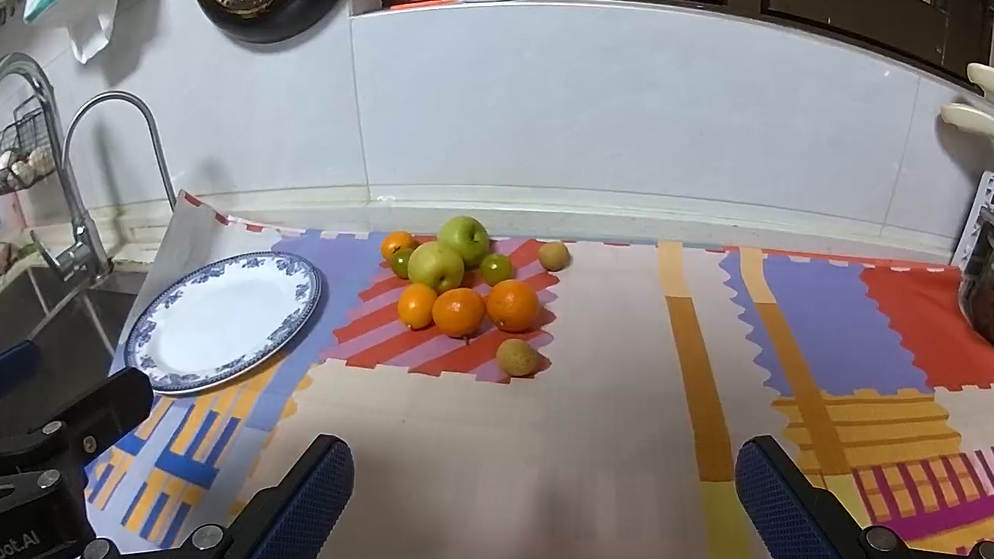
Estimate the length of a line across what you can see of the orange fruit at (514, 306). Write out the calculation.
Actual size ≈ 4.1 cm
Opposite edges: (486, 306), (540, 306)
Size in pixels = 540 - 486 = 54 px
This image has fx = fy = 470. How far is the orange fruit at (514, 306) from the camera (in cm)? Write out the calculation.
Distance = focal length · actual size / size in pixels = 470 · 4.1 / 54 = 35.7 cm
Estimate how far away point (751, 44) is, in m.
0.351
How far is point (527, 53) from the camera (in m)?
0.383
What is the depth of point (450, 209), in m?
0.468
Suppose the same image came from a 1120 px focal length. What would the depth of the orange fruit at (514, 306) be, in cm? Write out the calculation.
Distance = focal length · actual size / size in pixels = 1120 · 4.1 / 54 = 85.0 cm
